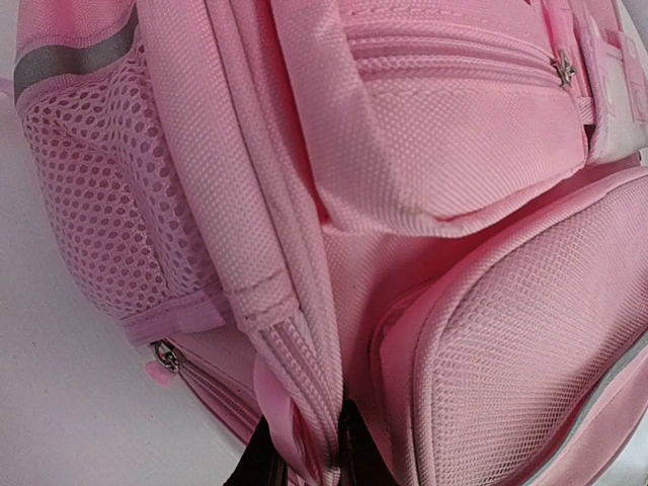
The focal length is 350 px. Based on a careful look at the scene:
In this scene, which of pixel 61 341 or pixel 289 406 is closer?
pixel 289 406

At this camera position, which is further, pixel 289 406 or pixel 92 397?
pixel 92 397

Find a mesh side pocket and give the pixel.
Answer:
(101, 203)

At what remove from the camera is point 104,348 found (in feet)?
0.464

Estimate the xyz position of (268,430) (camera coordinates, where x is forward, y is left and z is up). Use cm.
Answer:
(6.5, 1.0, -4.1)

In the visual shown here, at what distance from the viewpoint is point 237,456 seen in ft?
0.524

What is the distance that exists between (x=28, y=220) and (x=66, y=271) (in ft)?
0.112

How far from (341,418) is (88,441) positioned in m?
0.160

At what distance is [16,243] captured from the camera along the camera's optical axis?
0.420 ft

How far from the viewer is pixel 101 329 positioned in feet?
0.464

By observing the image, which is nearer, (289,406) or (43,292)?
(289,406)

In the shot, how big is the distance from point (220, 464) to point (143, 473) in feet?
0.149

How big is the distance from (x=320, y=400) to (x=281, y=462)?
16 mm

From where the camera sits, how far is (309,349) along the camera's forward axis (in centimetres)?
6.8

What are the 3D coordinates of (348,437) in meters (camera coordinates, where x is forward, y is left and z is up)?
(0.066, -0.007, -0.043)

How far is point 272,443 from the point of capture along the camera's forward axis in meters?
0.063

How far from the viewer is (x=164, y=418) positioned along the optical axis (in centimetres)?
14.9

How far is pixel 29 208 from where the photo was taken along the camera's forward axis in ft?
0.428
